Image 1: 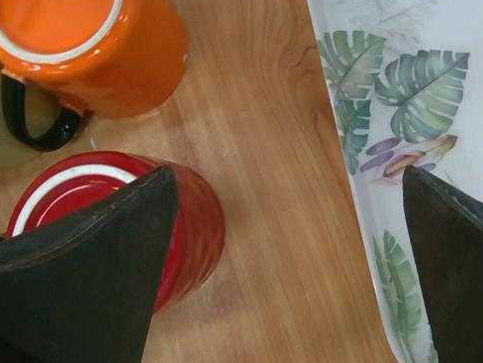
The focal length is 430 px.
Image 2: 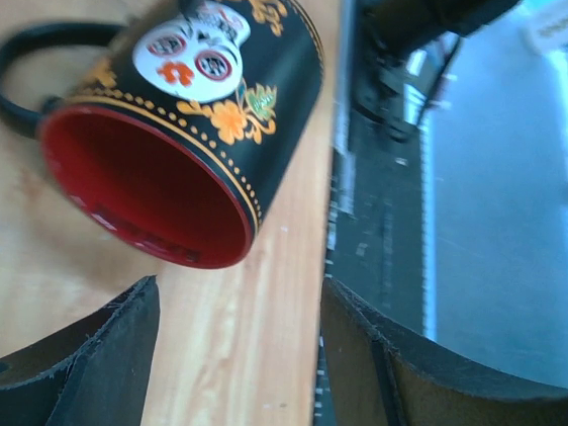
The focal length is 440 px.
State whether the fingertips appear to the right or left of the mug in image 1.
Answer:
right
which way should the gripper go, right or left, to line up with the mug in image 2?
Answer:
left
